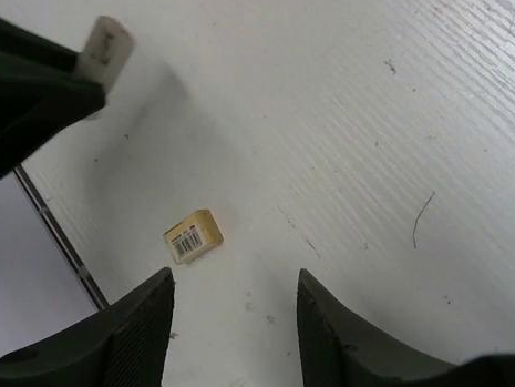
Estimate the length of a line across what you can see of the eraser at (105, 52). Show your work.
Actual size ≈ 2.1 cm
Opposite edges: (86, 42), (124, 63)
Apparent size = √((124 − 86)² + (63 − 42)²) = 43 px
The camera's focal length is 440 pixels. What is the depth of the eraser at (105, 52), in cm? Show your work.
Distance from the camera = focal length × actual size / apparent size = 440 × 2.1 / 43 = 21.5 cm
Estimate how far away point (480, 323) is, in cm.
20.1
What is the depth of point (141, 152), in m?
0.292
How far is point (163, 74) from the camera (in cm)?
27.6
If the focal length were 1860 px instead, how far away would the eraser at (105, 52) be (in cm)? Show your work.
Distance from the camera = focal length × actual size / apparent size = 1860 × 2.1 / 43 = 90.8 cm
